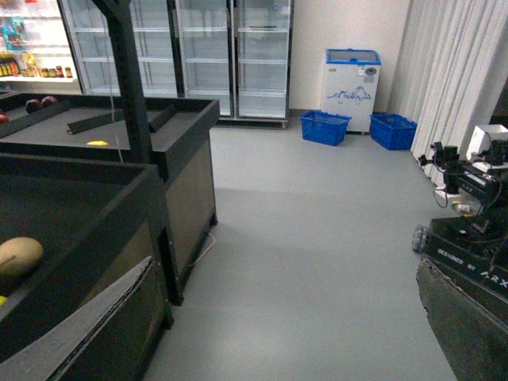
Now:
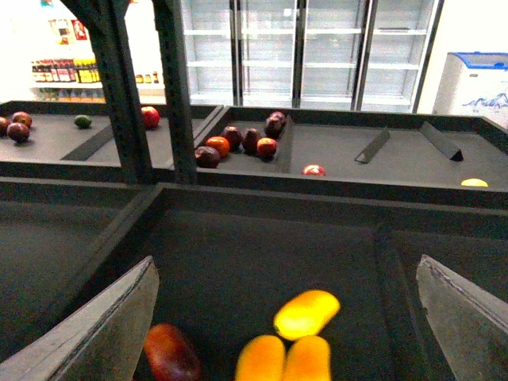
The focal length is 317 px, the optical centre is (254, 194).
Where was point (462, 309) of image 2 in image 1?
on the gripper
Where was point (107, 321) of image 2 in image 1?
on the gripper
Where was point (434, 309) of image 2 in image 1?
on the gripper
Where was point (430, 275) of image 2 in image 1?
on the gripper
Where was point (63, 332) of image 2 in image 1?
on the gripper
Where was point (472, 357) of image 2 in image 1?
on the gripper
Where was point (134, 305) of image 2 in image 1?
on the gripper
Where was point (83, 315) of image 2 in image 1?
on the gripper
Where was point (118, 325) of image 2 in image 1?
on the gripper
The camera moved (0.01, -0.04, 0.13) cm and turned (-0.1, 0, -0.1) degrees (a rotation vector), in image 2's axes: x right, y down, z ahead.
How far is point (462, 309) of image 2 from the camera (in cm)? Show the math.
Match in image 1: it moves with the camera, so can't triangulate
Estimated depth ≈ 7.9 cm
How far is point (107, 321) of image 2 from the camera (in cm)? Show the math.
Match in image 1: it moves with the camera, so can't triangulate
Estimated depth ≈ 7.3 cm
